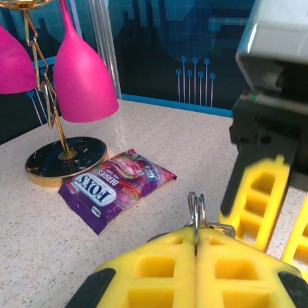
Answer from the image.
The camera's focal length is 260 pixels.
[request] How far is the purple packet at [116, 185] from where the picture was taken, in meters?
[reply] 0.419 m, roughly.
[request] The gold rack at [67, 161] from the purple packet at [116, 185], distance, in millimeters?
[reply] My estimate is 148 mm.
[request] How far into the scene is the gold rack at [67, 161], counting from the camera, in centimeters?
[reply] About 49.9 cm.
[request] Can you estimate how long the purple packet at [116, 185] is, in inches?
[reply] Around 6.0 in, longest side.
